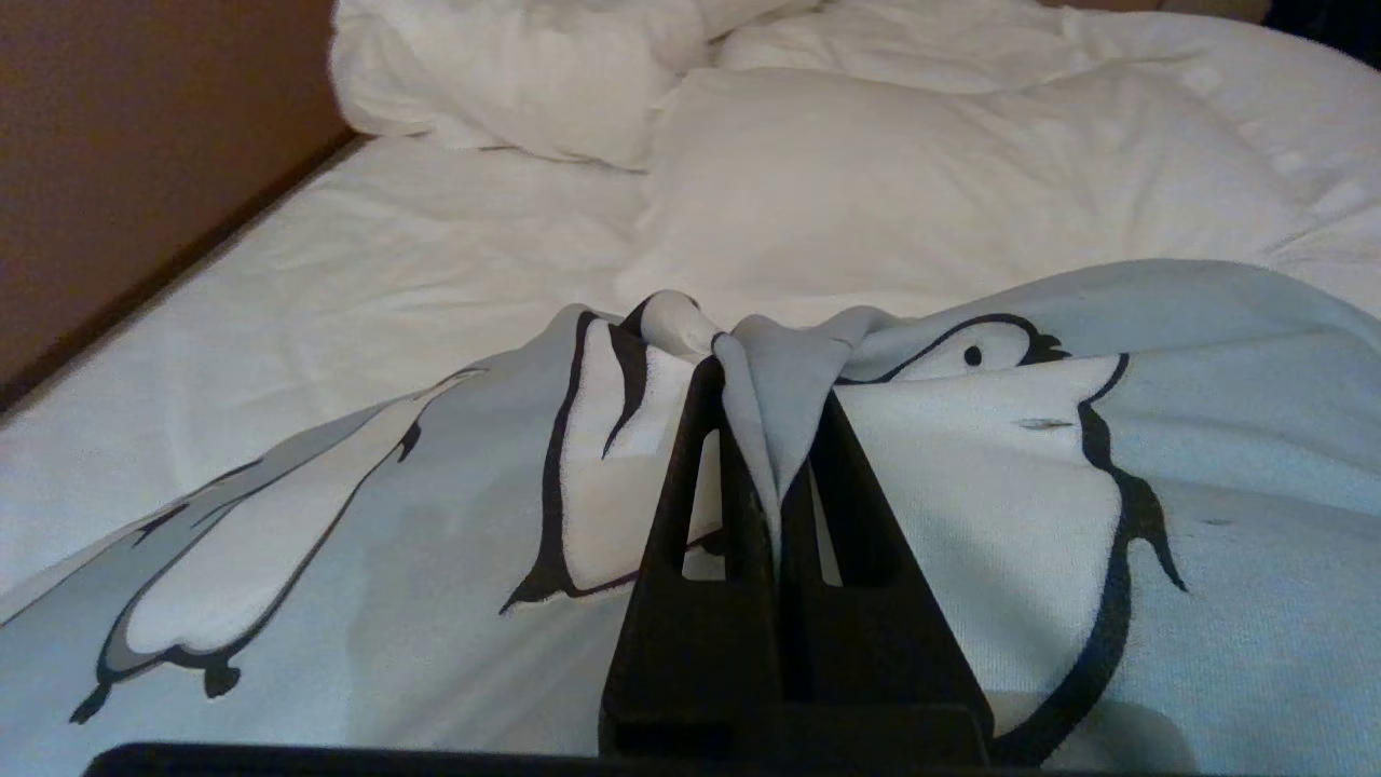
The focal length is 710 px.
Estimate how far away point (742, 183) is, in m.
0.748
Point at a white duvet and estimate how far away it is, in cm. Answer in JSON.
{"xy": [903, 152], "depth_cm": 75.5}
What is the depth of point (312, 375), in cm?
64.2
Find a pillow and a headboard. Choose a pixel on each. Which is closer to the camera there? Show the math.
Pillow: at (842, 185), depth ~ 73.6 cm
Headboard: at (169, 106), depth ~ 154.0 cm
Compare the depths: 73.6 < 154.0
Closer to the camera: pillow
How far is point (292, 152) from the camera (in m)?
1.942
